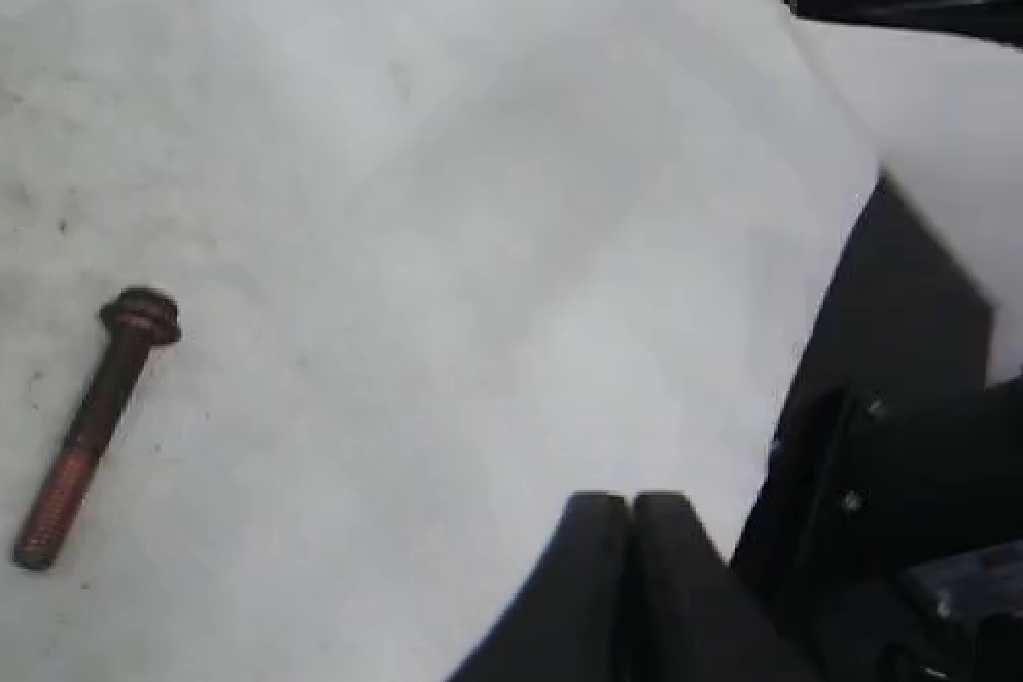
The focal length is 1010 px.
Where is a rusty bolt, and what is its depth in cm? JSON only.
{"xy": [93, 431], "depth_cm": 25.3}
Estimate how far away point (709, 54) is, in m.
0.655
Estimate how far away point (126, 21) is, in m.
0.330
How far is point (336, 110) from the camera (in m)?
0.381
